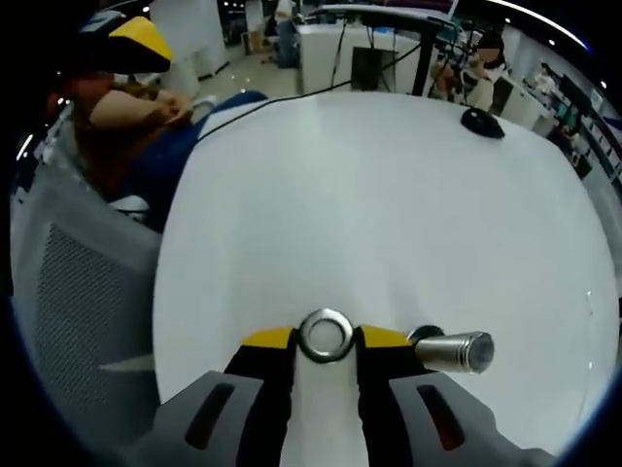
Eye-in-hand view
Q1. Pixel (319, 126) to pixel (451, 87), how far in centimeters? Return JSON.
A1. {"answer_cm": 199.8}

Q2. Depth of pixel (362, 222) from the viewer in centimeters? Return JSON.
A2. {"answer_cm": 16.1}

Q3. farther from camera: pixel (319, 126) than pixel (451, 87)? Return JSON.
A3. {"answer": false}

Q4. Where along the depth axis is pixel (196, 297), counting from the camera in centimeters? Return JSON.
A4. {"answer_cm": 13.6}

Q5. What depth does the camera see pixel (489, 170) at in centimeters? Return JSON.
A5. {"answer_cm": 19.3}

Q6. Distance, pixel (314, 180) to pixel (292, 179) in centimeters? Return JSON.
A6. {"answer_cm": 2.1}

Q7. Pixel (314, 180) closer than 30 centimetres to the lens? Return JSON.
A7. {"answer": true}

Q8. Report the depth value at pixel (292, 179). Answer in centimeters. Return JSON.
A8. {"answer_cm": 18.6}

